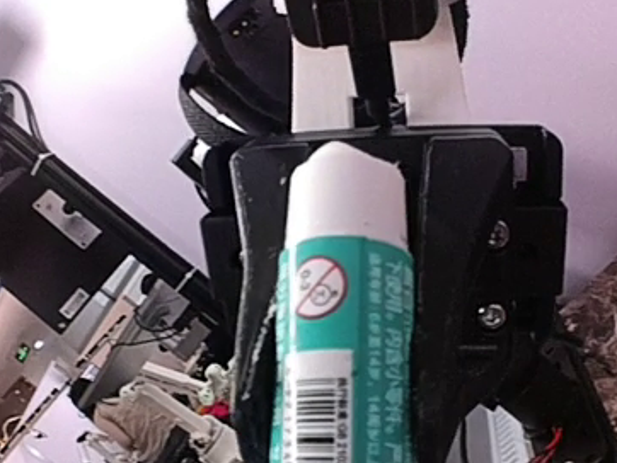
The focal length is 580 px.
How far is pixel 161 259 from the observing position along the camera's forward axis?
737mm

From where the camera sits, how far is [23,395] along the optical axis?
526.3cm

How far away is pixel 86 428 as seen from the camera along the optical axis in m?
3.642

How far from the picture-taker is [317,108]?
169mm

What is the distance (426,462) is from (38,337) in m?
6.551

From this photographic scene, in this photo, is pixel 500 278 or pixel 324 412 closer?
pixel 324 412

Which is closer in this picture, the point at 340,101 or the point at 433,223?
the point at 433,223

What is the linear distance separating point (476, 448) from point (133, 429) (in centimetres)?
306.4

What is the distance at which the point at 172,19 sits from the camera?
65.5 centimetres

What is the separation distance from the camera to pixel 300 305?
8.8cm

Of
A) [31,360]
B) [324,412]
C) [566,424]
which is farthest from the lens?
[31,360]

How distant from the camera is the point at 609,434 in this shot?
0.424 meters

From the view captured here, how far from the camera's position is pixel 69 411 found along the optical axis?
371.8 cm

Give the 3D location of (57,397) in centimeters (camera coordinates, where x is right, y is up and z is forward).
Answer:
(-178.0, -112.3, 373.0)

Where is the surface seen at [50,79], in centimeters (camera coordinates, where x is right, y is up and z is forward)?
(-33.7, 20.6, 70.2)

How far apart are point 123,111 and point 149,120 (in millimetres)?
37

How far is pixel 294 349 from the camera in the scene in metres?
0.086

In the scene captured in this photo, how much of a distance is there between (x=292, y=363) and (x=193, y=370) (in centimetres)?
122.6

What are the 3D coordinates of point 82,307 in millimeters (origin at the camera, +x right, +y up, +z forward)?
(-339, -107, 828)

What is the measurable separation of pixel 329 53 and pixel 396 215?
0.273 feet

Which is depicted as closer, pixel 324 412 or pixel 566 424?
pixel 324 412

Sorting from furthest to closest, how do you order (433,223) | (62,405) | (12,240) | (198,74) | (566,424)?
1. (62,405)
2. (12,240)
3. (566,424)
4. (198,74)
5. (433,223)

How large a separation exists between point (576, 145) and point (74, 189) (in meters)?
0.623
